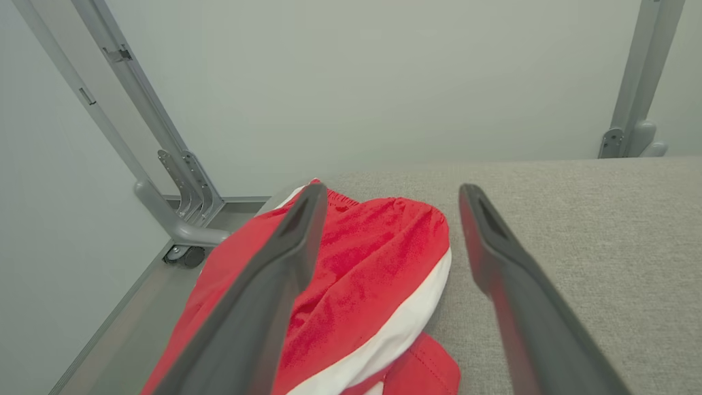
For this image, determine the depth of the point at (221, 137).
Approx. 70.0 cm.
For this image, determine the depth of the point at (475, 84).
Approx. 52.4 cm.
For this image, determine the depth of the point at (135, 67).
Approx. 62.6 cm.
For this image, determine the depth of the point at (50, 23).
Approx. 58.4 cm.
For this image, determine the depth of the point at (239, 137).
Approx. 69.1 cm.
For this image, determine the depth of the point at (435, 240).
Approx. 26.1 cm.
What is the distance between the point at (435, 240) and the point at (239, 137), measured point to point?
Approx. 54.3 cm.
